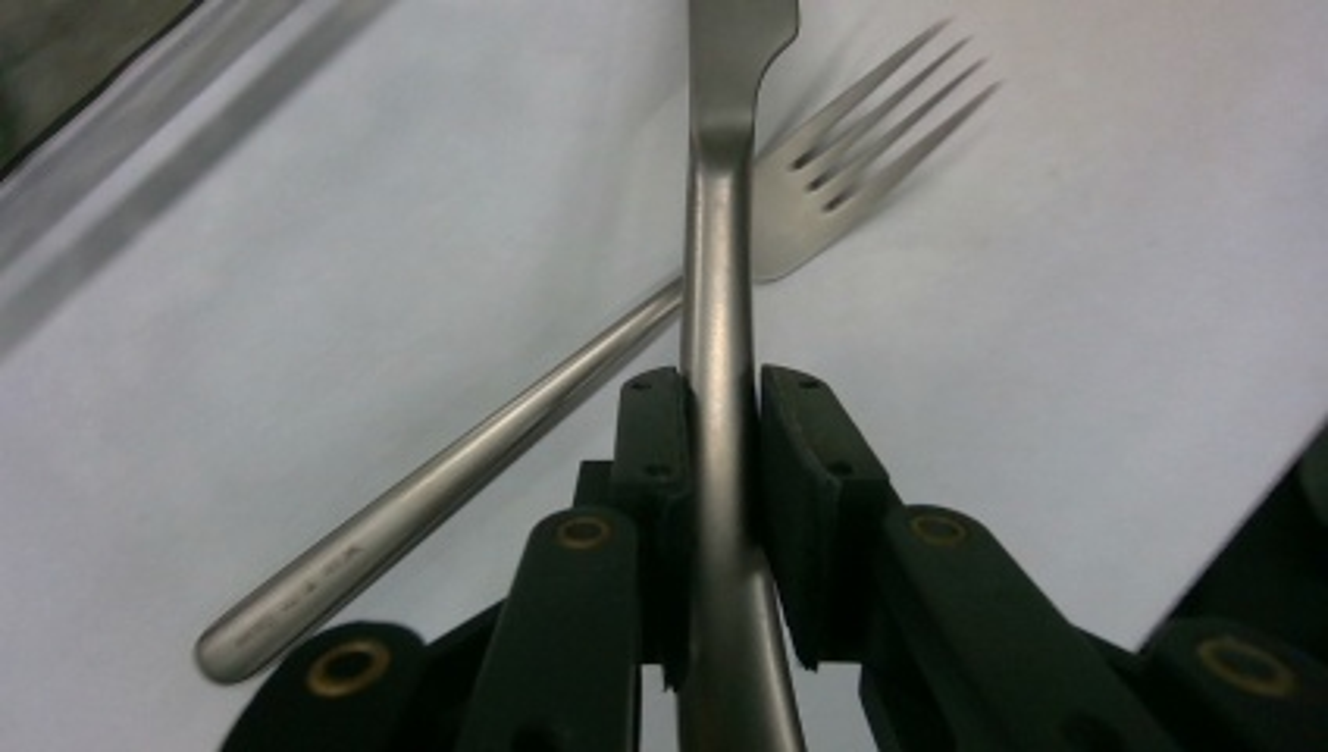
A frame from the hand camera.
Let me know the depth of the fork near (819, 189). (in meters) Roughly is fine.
0.15 m
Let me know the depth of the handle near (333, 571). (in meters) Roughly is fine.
0.13 m
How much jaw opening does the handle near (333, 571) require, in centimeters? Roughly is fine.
1 cm
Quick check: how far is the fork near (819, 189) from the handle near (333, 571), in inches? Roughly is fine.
5 in
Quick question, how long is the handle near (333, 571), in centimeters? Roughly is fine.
11 cm
